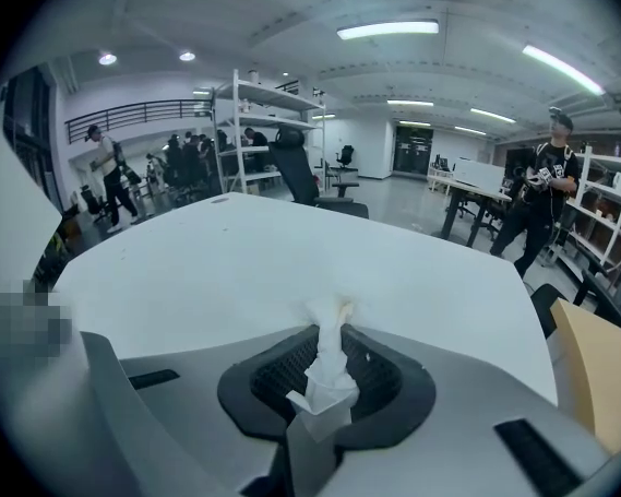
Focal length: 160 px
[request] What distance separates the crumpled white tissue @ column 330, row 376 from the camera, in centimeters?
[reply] 8.6 cm
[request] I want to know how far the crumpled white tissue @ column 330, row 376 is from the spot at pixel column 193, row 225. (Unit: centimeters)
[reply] 37.2 cm
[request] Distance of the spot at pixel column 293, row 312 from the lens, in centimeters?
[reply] 13.1 cm
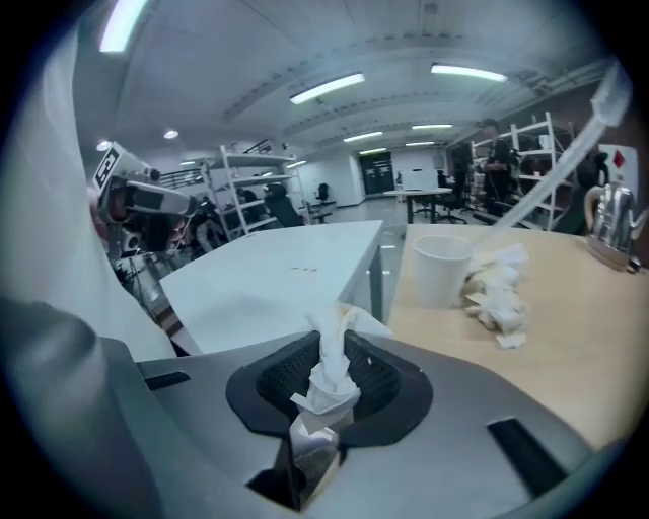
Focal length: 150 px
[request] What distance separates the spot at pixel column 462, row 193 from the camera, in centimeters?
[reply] 209.5 cm
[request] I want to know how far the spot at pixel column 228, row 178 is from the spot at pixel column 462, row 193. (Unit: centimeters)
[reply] 387.8 cm
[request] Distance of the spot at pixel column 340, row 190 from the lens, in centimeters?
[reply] 628.4 cm
